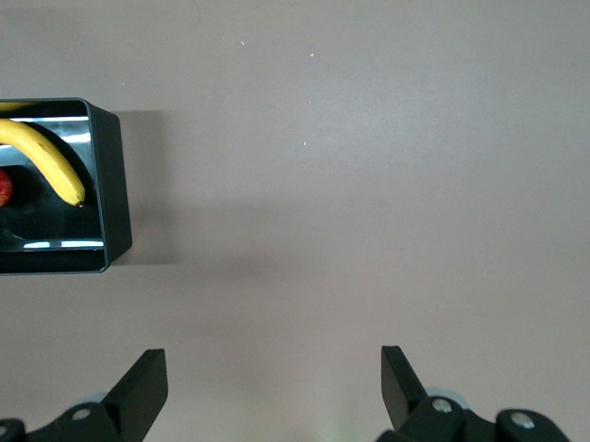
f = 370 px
> Quick sanity check: the box more than 240 mm out from the camera? (yes/no)
Yes.
